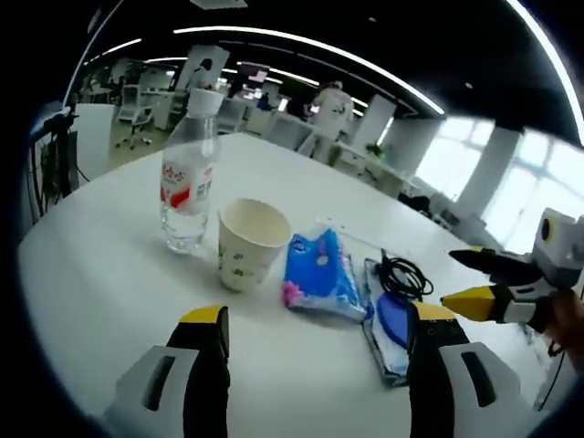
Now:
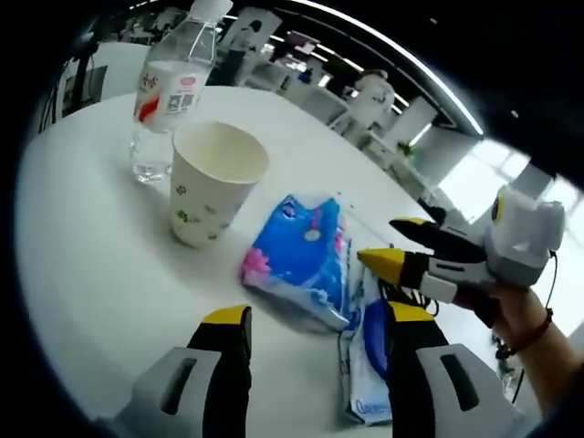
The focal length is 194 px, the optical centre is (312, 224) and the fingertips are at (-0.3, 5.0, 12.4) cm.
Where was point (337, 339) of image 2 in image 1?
[361, 327]
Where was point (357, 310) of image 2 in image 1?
[369, 304]
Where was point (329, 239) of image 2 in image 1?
[336, 259]
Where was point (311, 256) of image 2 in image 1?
[327, 275]
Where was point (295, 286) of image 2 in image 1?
[324, 298]
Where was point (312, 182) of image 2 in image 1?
[304, 213]
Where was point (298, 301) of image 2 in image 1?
[328, 307]
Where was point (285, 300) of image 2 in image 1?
[319, 309]
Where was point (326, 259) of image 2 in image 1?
[338, 274]
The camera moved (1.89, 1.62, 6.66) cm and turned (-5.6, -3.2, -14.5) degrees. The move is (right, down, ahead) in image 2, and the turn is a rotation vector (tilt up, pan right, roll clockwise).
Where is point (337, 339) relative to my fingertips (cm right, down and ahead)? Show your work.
In image 1: (361, 327)
Lens distortion: too large to triangulate
Estimated depth ≈ 15.1 cm
Right of the camera ≈ 2.2 cm
Down from the camera ≈ 10.3 cm
Offset = (right, down, depth) − fingertips = (2.2, 10.3, 15.1) − (-0.3, 5.0, 12.4) = (2.5, 5.3, 2.7) cm
Between the fingers? no
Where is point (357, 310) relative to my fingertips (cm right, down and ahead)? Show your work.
In image 1: (369, 304)
Lens distortion: too large to triangulate
Estimated depth ≈ 16.6 cm
Right of the camera ≈ 4.2 cm
Down from the camera ≈ 8.1 cm
Offset = (right, down, depth) − fingertips = (4.2, 8.1, 16.6) − (-0.3, 5.0, 12.4) = (4.5, 3.1, 4.2) cm
Between the fingers? no
